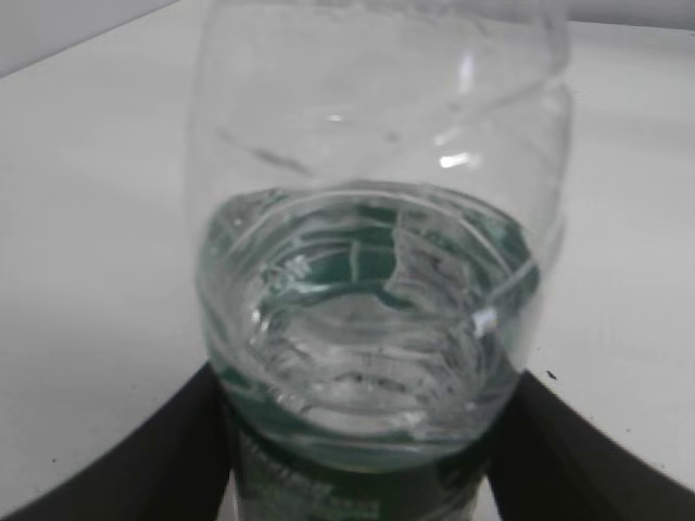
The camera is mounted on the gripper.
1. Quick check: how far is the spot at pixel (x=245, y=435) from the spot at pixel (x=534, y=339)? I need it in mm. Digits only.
127
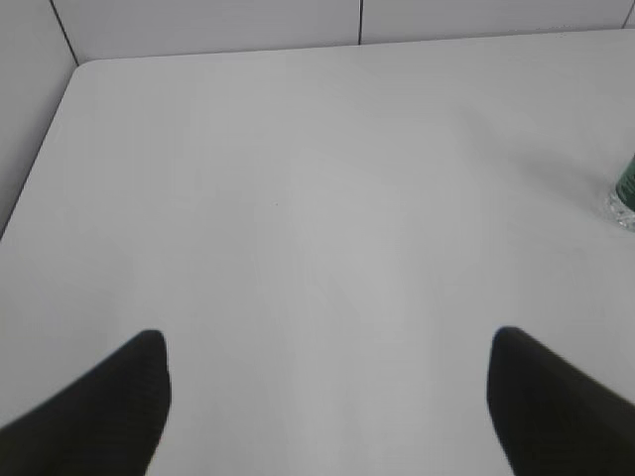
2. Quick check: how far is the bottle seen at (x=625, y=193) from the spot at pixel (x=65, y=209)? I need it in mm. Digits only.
538
